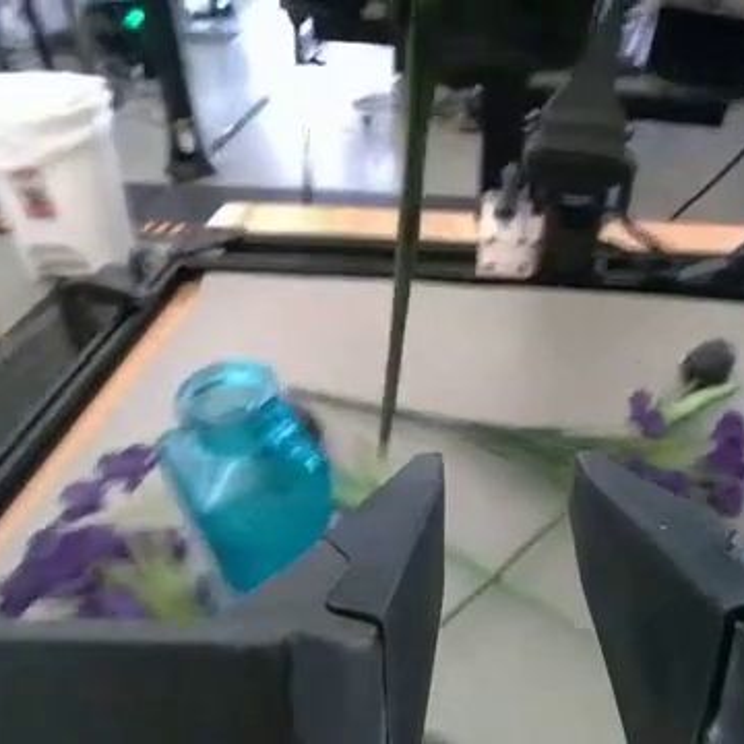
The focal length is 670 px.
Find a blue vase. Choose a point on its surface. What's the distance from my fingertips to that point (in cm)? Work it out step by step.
Where the fingertips would meet: pixel (509, 495), depth ≈ 11.0 cm
Blue vase: pixel (246, 470), depth ≈ 30.4 cm
Forward = object depth - fingertip depth = 30.4 - 11.0 = 19.4 cm
Right of the fingertips ≈ -10.1 cm
Down from the fingertips ≈ 2.3 cm
Distance = sqrt(forward^2 + right^2 + down^2) = sqrt(19.4^2 + (-10.1)^2 + 2.3^2) = 22.0 cm
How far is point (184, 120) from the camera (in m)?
3.00
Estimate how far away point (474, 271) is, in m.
0.62
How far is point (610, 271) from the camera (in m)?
0.62
